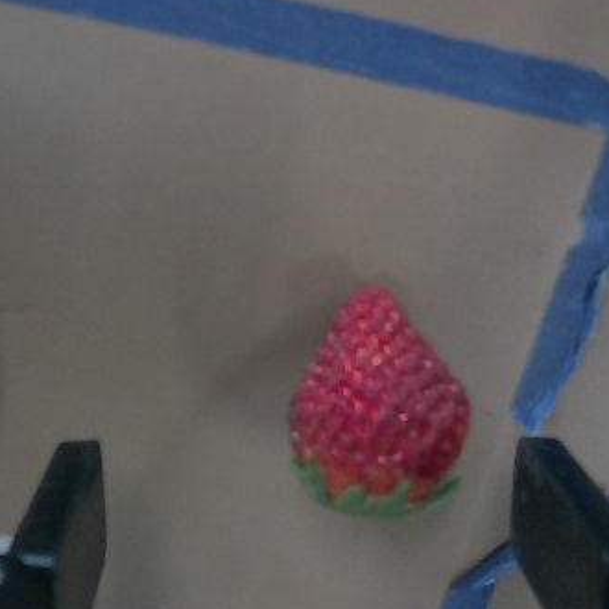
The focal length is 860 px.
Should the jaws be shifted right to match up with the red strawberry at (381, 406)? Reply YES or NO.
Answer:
YES.
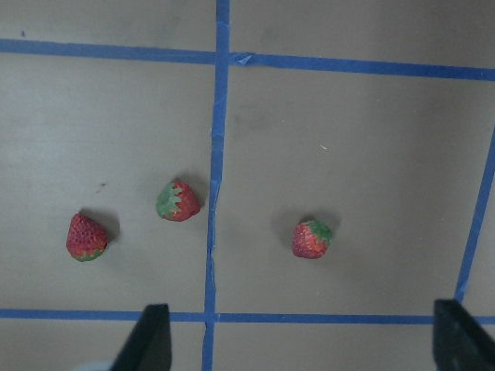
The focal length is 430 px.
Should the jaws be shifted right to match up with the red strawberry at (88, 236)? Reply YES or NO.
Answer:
NO.
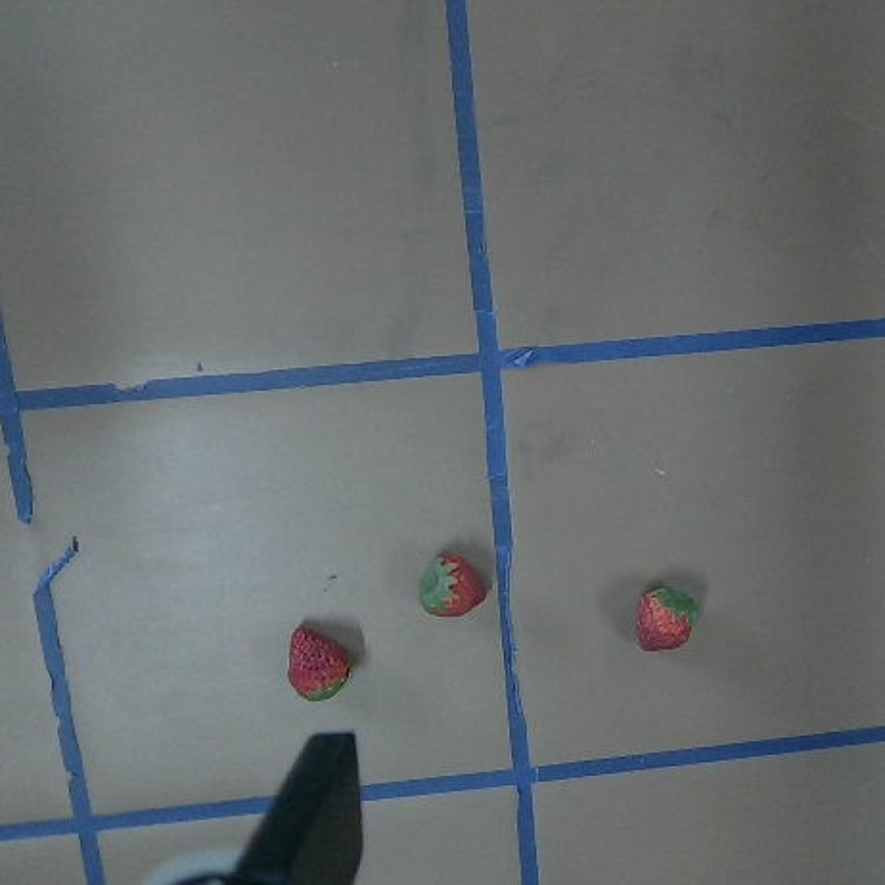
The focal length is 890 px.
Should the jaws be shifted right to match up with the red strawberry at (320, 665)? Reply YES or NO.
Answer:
NO.
